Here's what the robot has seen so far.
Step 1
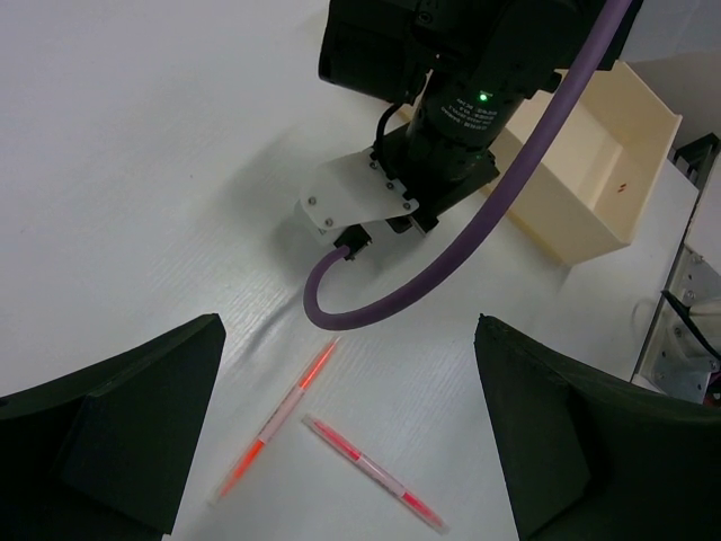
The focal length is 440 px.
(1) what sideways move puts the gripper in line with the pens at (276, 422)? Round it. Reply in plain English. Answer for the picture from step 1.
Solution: Approximately 6 centimeters to the left.
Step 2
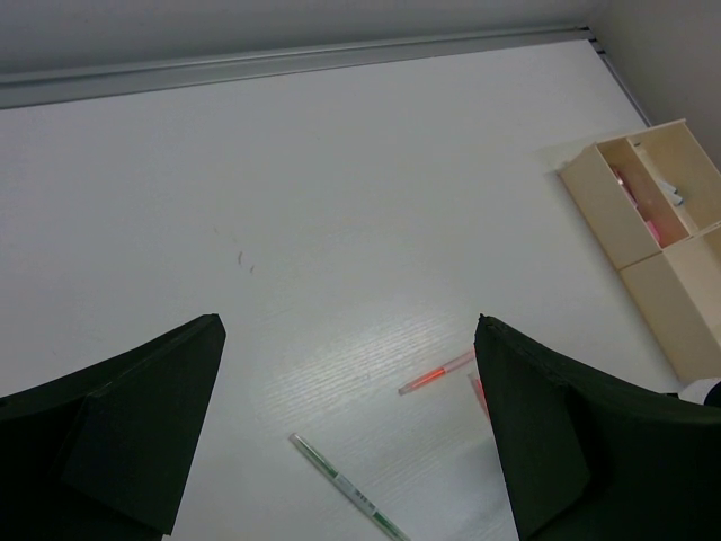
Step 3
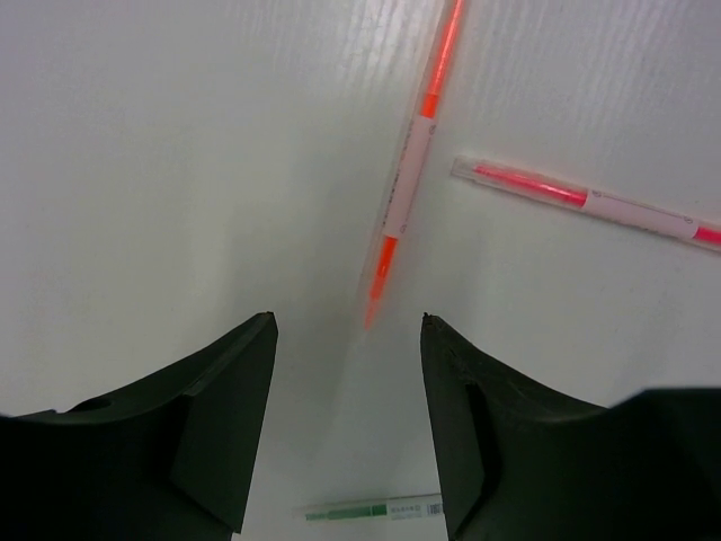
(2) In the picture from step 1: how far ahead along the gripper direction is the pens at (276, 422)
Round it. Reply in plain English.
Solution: Around 5 centimeters forward.
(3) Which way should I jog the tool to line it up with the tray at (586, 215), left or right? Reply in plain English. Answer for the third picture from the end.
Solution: Right, I think.
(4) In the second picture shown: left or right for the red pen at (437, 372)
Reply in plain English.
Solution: Right, no doubt.
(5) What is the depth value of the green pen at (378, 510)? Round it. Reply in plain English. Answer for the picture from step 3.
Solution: Roughly 24 centimeters.
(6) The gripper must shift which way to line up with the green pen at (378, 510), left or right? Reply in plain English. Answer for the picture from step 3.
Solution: The green pen at (378, 510)? right.
